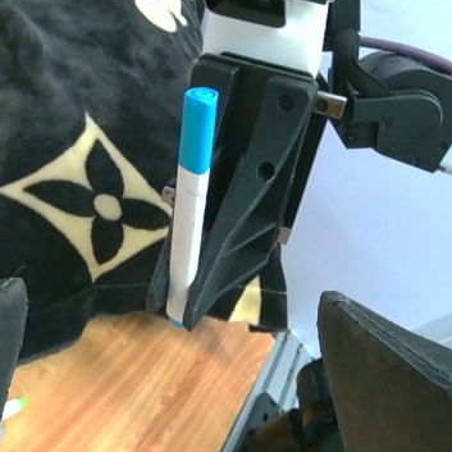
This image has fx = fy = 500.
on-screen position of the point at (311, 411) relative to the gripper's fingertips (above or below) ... below
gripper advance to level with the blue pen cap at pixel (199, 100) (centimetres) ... 6.7
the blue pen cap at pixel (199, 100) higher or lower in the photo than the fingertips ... higher
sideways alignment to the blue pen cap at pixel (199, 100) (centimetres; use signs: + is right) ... 0.9
